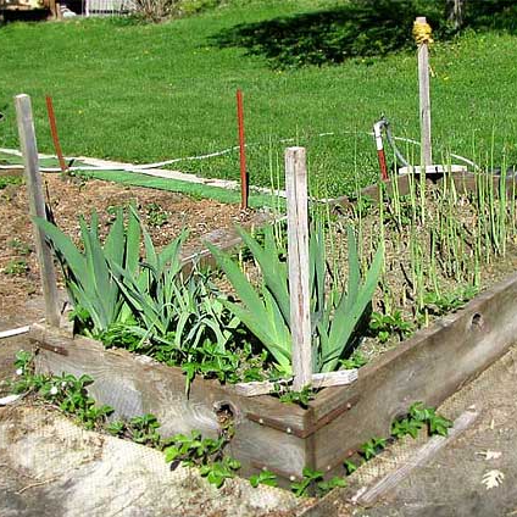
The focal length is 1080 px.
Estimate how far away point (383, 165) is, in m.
7.141
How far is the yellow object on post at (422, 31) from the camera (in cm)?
659.8
